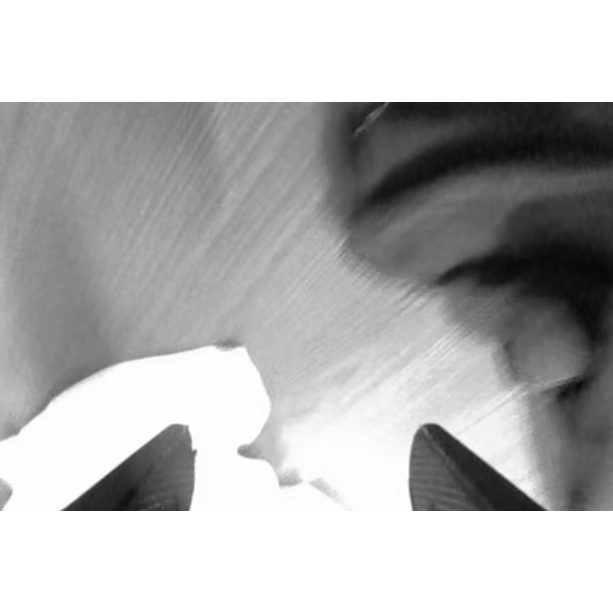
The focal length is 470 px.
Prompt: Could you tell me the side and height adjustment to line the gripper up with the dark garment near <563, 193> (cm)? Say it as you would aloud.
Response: thirteen centimetres right; one centimetre up

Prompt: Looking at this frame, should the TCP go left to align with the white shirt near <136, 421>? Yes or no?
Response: yes

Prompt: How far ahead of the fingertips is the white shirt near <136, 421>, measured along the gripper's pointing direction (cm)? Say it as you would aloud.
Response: twenty-five centimetres

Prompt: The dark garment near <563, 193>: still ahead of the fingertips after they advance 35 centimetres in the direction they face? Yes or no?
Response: no

